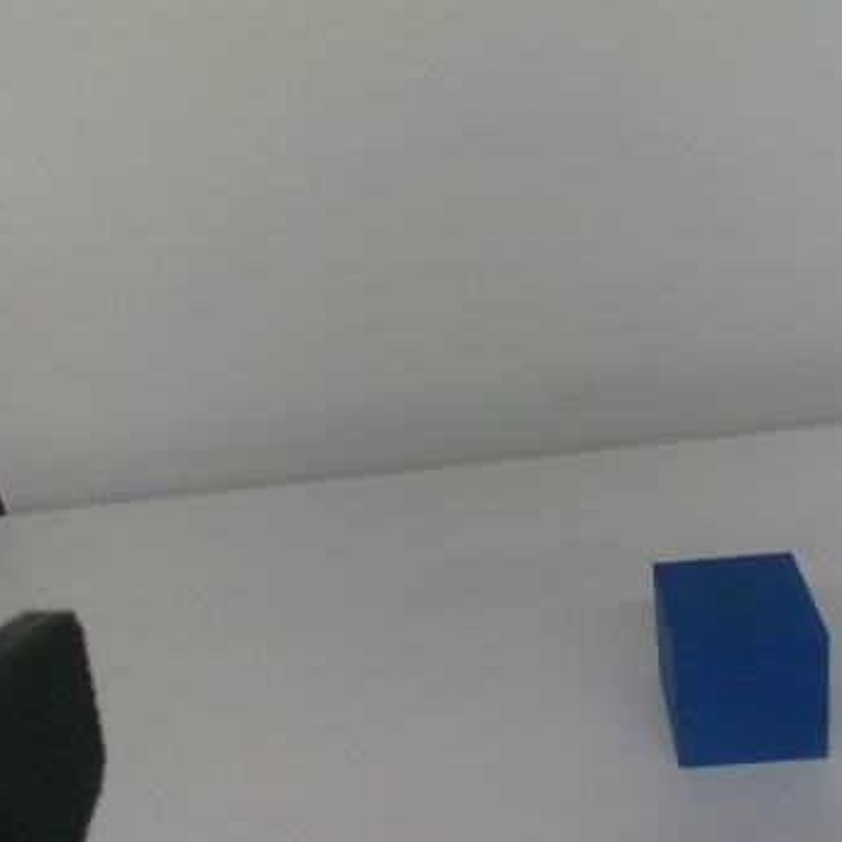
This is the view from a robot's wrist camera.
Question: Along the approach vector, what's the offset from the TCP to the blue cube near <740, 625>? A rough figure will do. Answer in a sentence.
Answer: In the gripper's forward direction, the gap from the tips to the blue cube near <740, 625> measures 8 inches.

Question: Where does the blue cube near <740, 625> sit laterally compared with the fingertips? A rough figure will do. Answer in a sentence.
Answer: Measured left/right from the fingertips, the blue cube near <740, 625> sits 3 inches right.

